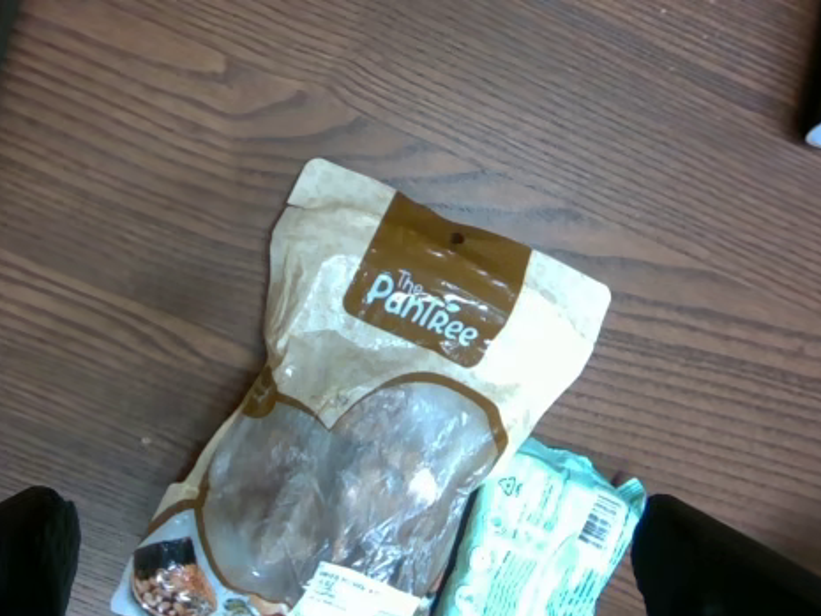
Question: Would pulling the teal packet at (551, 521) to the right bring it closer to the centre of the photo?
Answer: no

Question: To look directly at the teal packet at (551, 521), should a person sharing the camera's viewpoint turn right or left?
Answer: right

